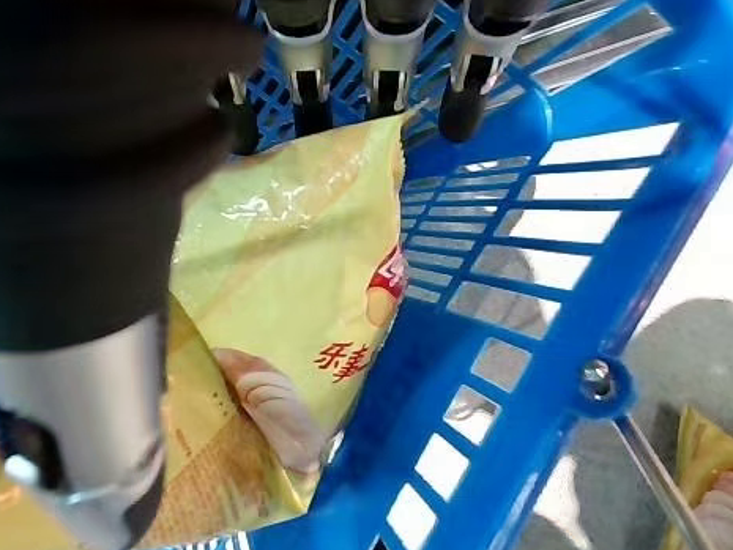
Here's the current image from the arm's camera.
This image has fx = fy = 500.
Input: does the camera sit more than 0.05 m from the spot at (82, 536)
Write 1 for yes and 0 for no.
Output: 1
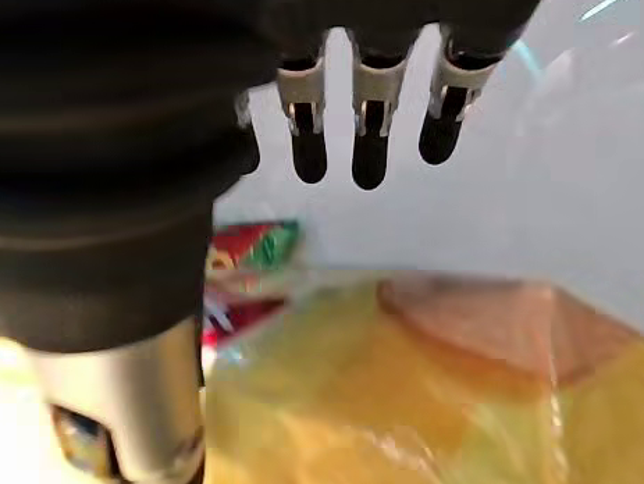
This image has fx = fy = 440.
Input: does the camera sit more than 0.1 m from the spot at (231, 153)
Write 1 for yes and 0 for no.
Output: 0
